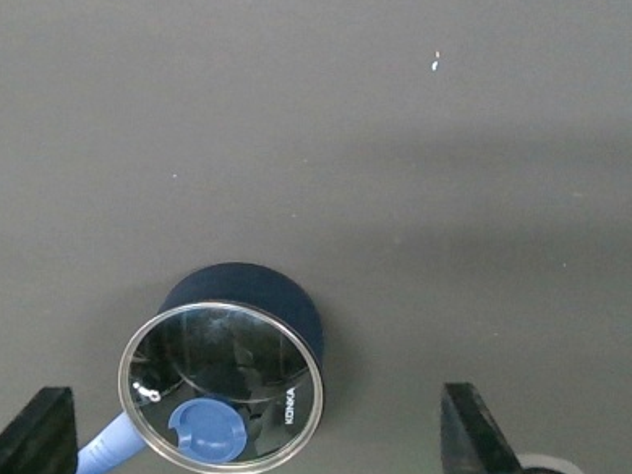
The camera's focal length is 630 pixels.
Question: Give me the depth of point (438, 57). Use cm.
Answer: 48.9

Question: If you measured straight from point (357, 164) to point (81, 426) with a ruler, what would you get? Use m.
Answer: 0.401

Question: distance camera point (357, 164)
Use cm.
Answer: 52.8

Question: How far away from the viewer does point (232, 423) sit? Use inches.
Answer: 19.5

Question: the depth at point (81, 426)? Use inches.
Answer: 25.9

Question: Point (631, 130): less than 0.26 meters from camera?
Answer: No

